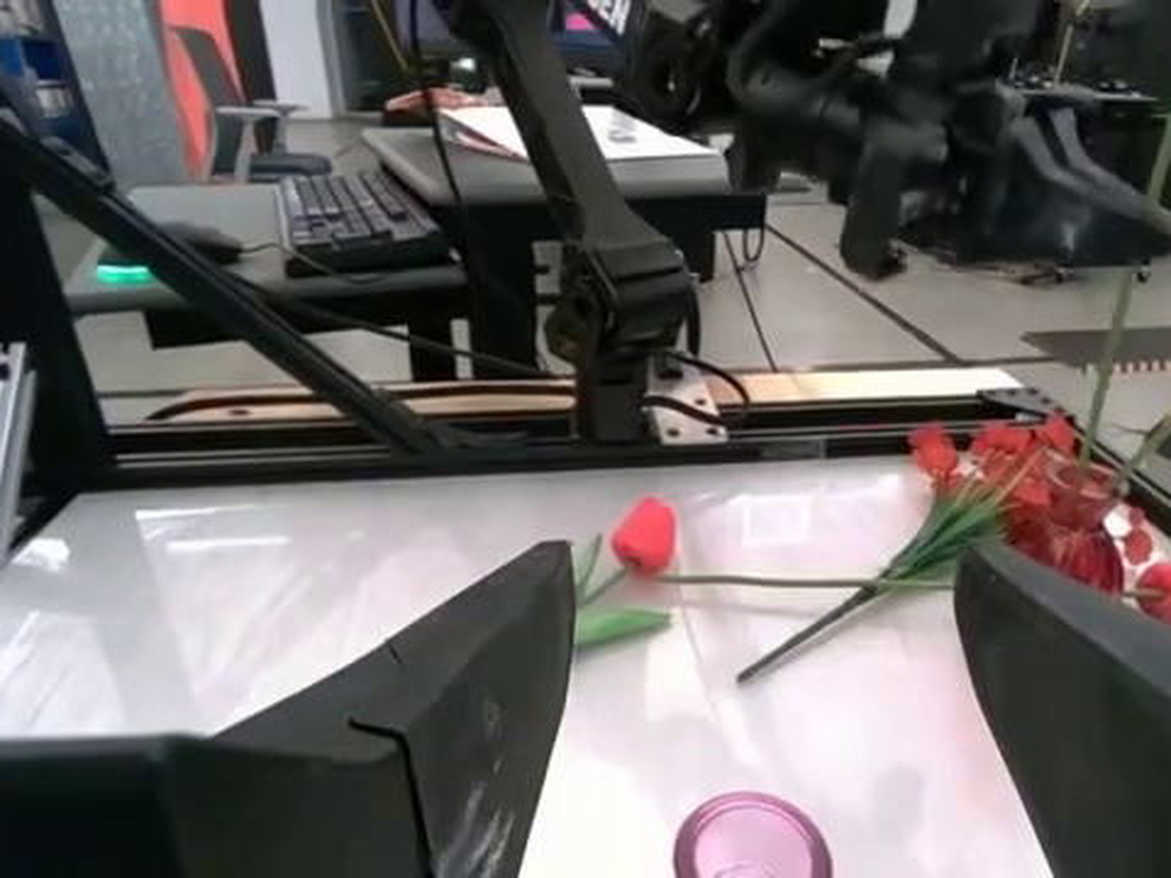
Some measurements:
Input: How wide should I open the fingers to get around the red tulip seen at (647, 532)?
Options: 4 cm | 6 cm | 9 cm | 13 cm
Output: 4 cm
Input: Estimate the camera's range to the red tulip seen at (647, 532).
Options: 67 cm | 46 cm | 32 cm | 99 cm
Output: 46 cm
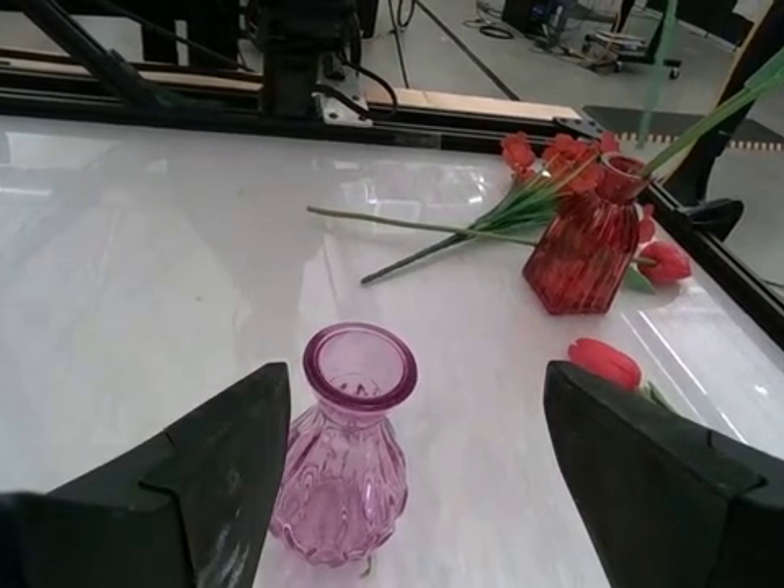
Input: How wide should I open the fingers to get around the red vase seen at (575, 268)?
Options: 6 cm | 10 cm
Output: 6 cm
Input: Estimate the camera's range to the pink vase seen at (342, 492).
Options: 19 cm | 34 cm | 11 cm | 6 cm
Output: 19 cm
